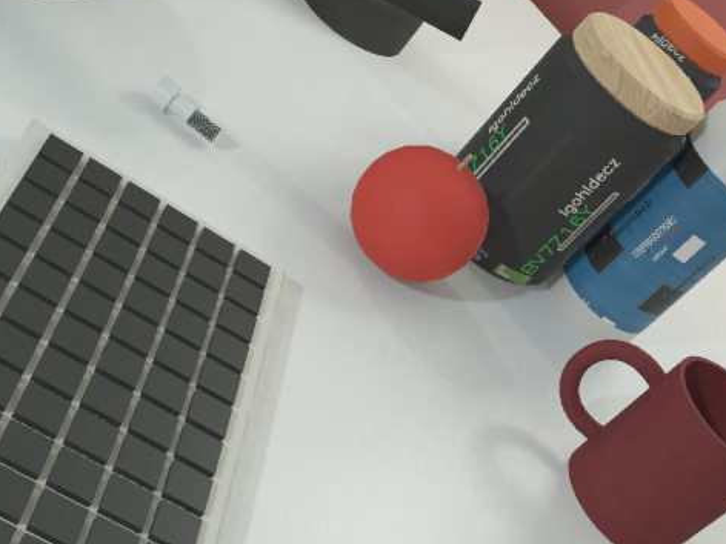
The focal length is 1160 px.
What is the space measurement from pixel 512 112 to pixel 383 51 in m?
0.172

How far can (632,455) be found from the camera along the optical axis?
548 mm

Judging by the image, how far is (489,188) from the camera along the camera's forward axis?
64.5 cm

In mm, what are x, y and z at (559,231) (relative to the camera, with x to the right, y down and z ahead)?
(108, -22, 645)

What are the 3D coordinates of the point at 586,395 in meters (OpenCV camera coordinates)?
(0.123, 0.068, 0.643)

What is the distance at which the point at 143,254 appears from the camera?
0.475 meters

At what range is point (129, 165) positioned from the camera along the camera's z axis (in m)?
0.535

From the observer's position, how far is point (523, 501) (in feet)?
1.775

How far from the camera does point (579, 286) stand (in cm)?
68.4

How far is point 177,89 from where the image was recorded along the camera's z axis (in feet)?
1.883

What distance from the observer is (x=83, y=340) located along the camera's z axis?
0.417 metres

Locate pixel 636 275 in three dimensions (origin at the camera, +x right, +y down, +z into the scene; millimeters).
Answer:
(155, 2, 664)

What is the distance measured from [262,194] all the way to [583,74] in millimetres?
179

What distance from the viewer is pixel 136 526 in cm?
37.5

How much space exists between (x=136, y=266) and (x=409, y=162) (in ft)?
0.540
